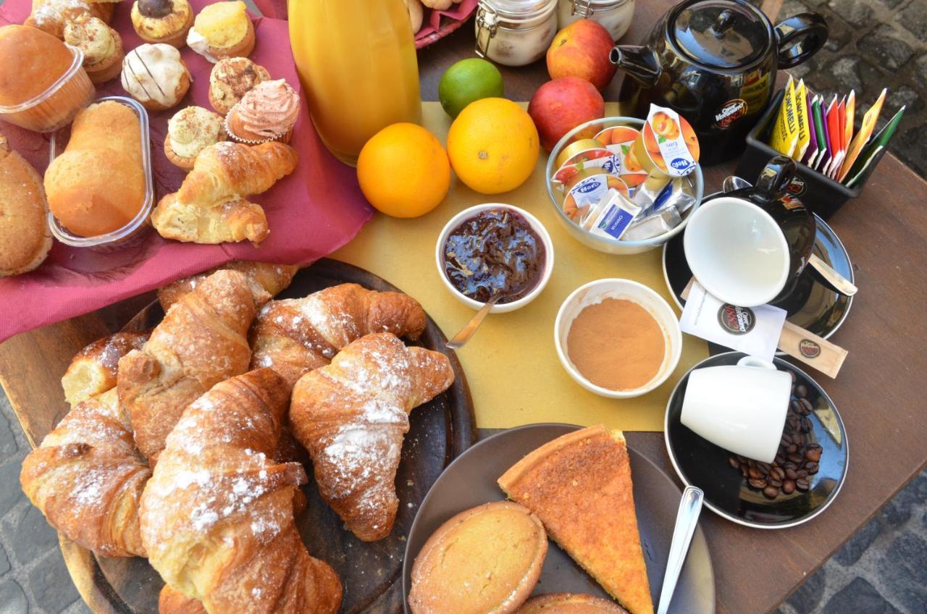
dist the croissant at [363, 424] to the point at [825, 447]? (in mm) About 333 millimeters, straight-line.
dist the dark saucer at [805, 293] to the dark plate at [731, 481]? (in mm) About 173 millimeters, straight-line.
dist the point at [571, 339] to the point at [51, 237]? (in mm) About 407 millimeters, straight-line.
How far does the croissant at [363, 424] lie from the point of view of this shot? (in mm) The croissant at [363, 424] sits about 534 millimeters away.
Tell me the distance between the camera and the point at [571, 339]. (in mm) Maybe 619 millimeters.
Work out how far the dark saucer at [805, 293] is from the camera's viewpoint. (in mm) Roughly 629 millimeters.
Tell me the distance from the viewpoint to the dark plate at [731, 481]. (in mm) Roughly 564 millimeters from the viewpoint.
